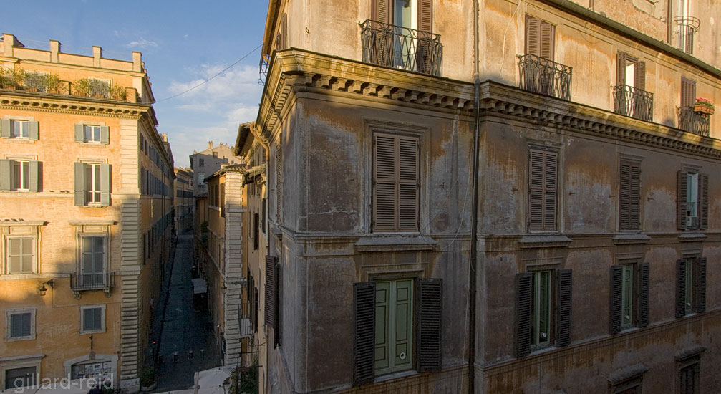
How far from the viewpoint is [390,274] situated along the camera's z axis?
754 centimetres

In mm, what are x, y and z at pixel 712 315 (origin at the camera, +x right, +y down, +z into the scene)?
(13061, 4394, 13789)

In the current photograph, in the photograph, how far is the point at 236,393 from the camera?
53.2 feet

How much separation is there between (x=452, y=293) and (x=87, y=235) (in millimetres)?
20135

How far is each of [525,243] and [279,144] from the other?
21.6 feet

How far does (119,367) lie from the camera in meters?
20.4

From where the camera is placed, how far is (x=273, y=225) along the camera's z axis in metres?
10.4

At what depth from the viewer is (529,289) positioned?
8828 mm

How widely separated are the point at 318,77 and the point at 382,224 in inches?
121

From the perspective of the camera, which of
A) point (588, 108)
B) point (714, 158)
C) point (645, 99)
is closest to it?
point (588, 108)

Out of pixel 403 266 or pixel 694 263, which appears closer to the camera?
pixel 403 266

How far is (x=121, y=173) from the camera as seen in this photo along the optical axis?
67.9ft

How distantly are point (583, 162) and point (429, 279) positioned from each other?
5635mm

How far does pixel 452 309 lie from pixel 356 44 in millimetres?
5923

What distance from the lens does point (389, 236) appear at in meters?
7.54

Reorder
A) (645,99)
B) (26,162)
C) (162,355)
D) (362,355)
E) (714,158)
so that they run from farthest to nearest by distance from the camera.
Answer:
(162,355) > (26,162) > (714,158) > (645,99) > (362,355)

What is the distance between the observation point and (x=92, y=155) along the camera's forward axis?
20.1m

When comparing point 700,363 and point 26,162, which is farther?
point 26,162

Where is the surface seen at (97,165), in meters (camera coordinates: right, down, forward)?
(-14.31, -1.73, 20.20)

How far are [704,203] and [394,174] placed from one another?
13.1 m

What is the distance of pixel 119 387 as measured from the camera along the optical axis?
20.4 meters

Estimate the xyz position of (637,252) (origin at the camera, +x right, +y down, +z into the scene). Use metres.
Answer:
(8.35, 1.67, 11.21)

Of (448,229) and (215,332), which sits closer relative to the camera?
(448,229)
